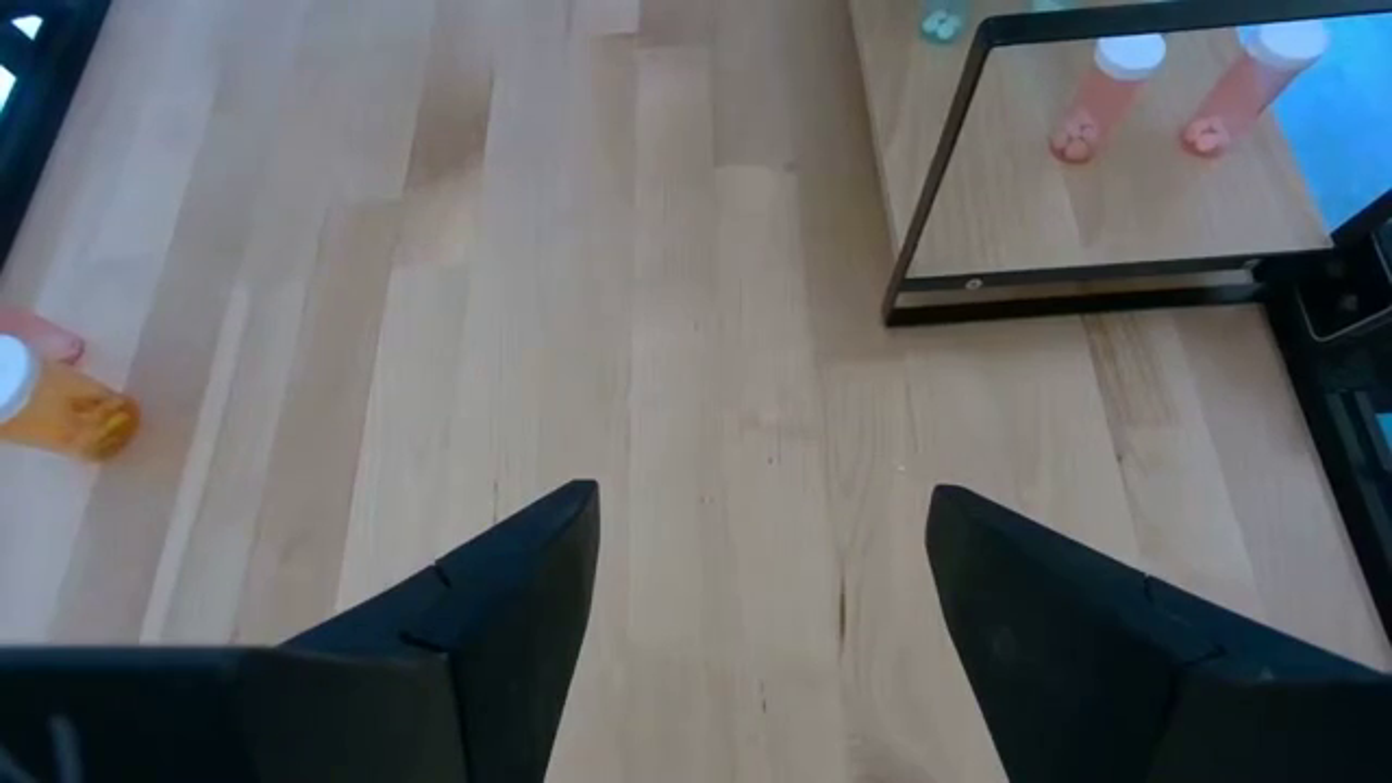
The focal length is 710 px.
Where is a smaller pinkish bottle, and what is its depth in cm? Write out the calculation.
Position in the image: (1127, 55)
Endpoints: (1084, 79), (1127, 109)
Size in the image = √((1127 − 1084)² + (109 − 79)²) = 52 px
True size ≈ 2.3 cm
Distance = focal length × true size ÷ size in the image = 710 × 2.3 ÷ 52 = 31.4 cm
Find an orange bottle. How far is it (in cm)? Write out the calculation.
Position in the image: (66, 414)
Endpoints: (35, 446), (74, 370)
Size in the image = √((74 − 35)² + (446 − 370)²) = 85 px
True size ≈ 4.0 cm
Distance = focal length × true size ÷ size in the image = 710 × 4.0 ÷ 85 = 33.4 cm
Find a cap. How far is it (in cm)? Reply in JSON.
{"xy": [1288, 44], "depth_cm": 28.6}
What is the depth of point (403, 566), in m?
0.338
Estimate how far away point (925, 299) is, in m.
0.359
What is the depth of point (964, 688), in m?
0.303
